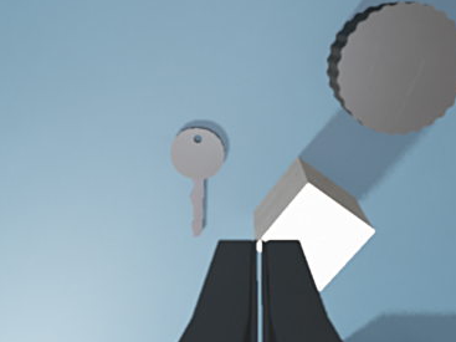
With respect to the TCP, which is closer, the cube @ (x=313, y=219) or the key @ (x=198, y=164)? the cube
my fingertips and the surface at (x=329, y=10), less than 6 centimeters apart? nope
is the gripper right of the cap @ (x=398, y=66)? nope
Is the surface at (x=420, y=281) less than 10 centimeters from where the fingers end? nope
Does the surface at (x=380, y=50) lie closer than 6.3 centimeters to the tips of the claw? nope
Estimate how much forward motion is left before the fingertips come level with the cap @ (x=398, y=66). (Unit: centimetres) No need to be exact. approximately 9 centimeters
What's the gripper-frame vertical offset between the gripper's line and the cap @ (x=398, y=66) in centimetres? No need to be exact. 4 centimeters up
